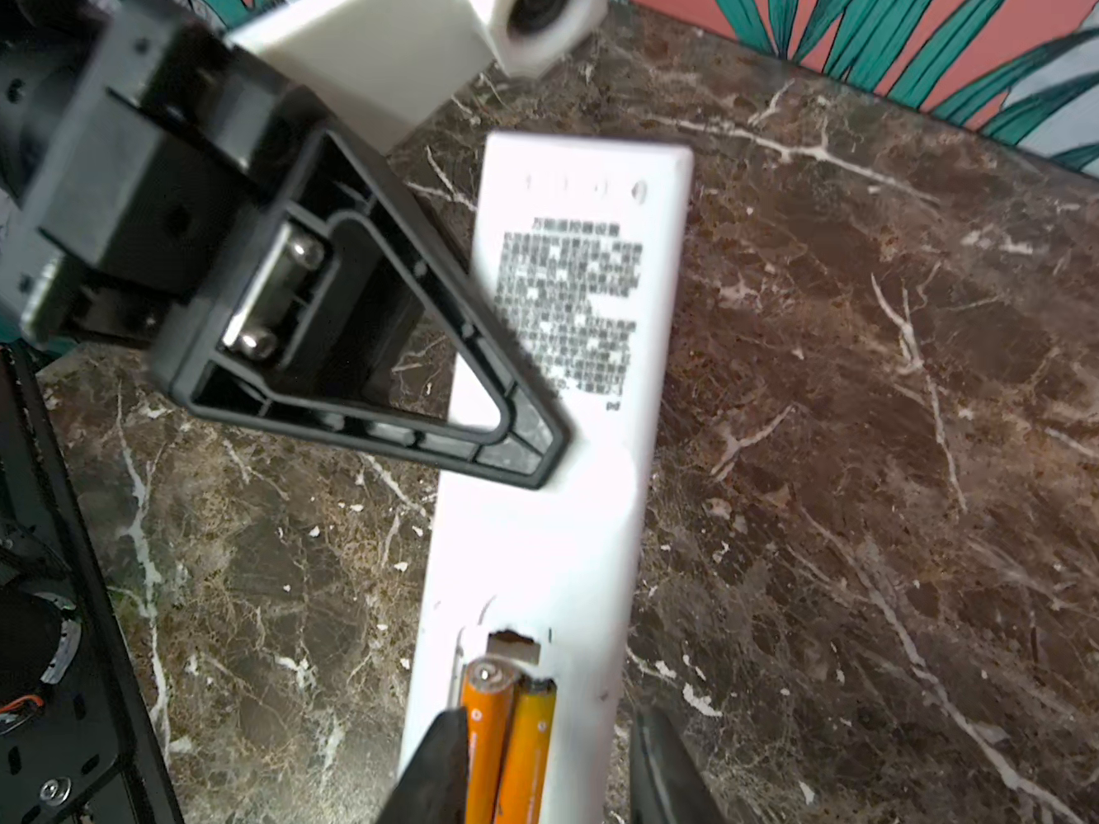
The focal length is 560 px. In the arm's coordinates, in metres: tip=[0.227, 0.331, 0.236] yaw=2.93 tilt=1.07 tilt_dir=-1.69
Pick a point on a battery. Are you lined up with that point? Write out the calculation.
Battery: pixel (520, 799)
Spot straight below the gripper: (559, 754)
Gap right in the image ~ -0.008 m
Gap up in the image ~ -0.008 m
Image right, in the arm's axes = (cos(yaw), sin(yaw)) = (cos(2.93), sin(2.93)) = (-0.978, 0.210)
Image up, in the arm's axes = (-sin(yaw), cos(yaw)) = (-0.210, -0.978)
Move = gap right * image right + gap up * image up = -0.008 * (-0.978, 0.210) + (-0.008) * (-0.210, -0.978) = (0.010, 0.006) m
Goal = tip + move = (0.227, 0.331) + (0.010, 0.006) = (0.237, 0.337) m
Length of the move = sqrt(0.010**2 + 0.006**2) = 0.012 m
Lined up (within 0.02 m)? 0.012 < 0.02, so yes
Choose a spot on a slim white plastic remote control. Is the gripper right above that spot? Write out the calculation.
Slim white plastic remote control: pixel (580, 218)
Spot straight below the gripper: (559, 754)
Gap right in the image ~ 0.014 m
Gap up in the image ~ 0.092 m
Image right, in the arm's axes = (cos(yaw), sin(yaw)) = (cos(2.93), sin(2.93)) = (-0.978, 0.210)
Image up, in the arm's axes = (-sin(yaw), cos(yaw)) = (-0.210, -0.978)
Move = gap right * image right + gap up * image up = 0.014 * (-0.978, 0.210) + 0.092 * (-0.210, -0.978) = (-0.033, -0.087) m
Goal = tip + move = (0.227, 0.331) + (-0.033, -0.087) = (0.194, 0.244) m
Length of the move = sqrt((-0.033)**2 + (-0.087)**2) = 0.093 m
Lined up (within 0.02 m)? 0.093 >= 0.02, so no
